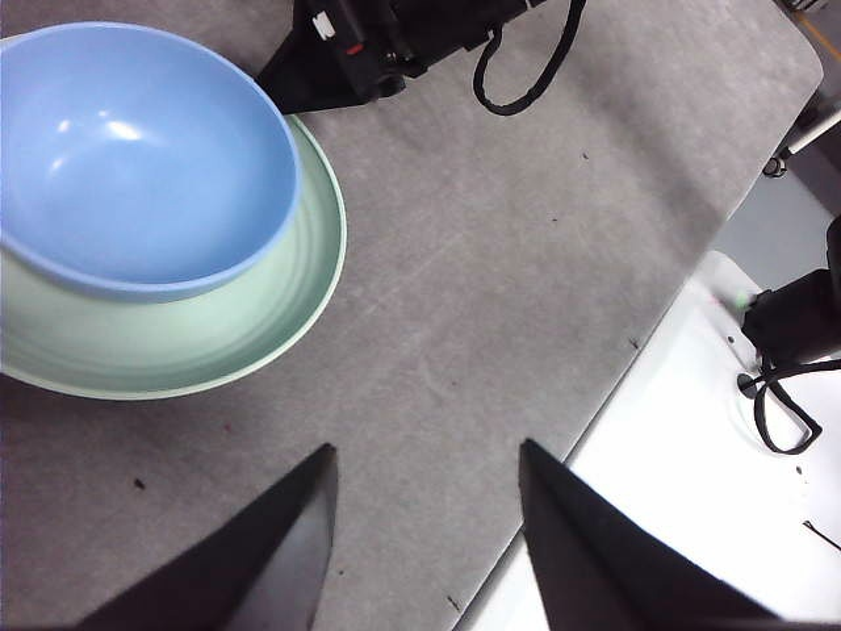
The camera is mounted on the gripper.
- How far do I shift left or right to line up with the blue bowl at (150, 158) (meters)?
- Something like 0.145 metres left.
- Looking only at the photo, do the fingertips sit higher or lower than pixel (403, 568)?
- In the photo, the fingertips appear higher than pixel (403, 568).
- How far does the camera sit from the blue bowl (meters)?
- Approximately 0.308 metres.
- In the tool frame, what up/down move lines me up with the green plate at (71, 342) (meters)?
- Move 0.030 metres down.
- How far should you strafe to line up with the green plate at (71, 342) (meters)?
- For the green plate: 0.155 metres left.
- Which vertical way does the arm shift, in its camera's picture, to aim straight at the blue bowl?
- I'd say up.
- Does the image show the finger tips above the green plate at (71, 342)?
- No.
